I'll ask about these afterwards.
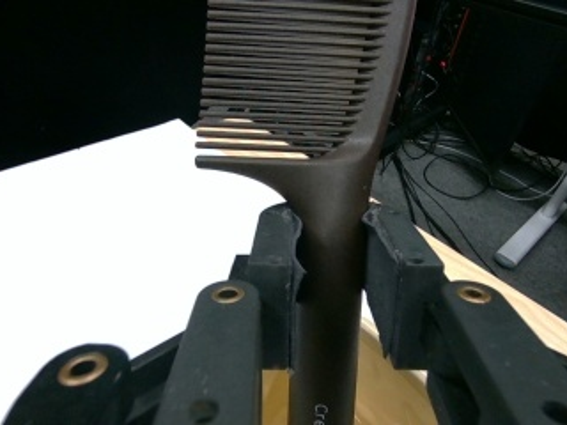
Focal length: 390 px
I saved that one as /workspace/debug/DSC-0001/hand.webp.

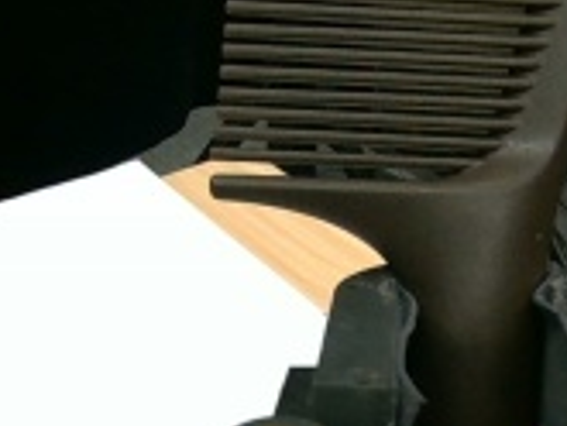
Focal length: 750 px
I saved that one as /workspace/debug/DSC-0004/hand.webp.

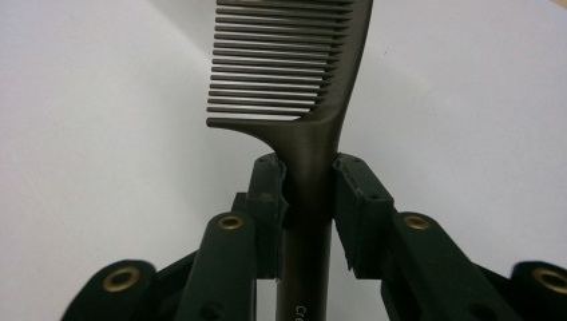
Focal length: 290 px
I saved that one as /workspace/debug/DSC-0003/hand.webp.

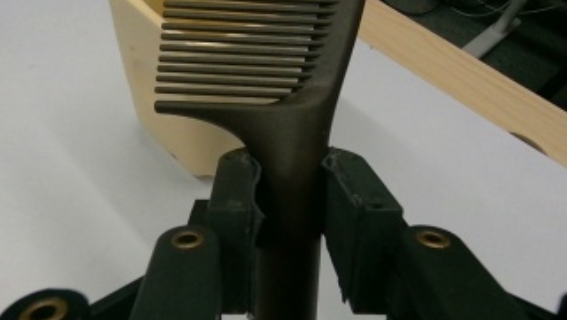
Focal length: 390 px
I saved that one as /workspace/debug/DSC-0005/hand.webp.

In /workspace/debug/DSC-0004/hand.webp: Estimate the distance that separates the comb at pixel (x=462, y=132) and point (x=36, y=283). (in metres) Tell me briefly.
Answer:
The estimated distance from point (x=36, y=283) to the comb at pixel (x=462, y=132) is 0.385 m.
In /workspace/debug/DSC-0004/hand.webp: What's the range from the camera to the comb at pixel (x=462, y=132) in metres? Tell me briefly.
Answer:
Seen from the camera, the comb at pixel (x=462, y=132) lies at a depth of 0.096 m.
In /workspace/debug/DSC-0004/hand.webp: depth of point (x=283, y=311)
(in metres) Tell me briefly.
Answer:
The distance from the camera to point (x=283, y=311) is 0.429 m.
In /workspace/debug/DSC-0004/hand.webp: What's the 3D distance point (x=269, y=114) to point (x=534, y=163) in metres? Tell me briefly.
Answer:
The straight-line distance between point (x=269, y=114) and point (x=534, y=163) is 0.035 m.
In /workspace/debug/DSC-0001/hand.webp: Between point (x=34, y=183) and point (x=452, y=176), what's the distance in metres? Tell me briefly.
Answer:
A straight line from point (x=34, y=183) to point (x=452, y=176) would be 1.549 m long.
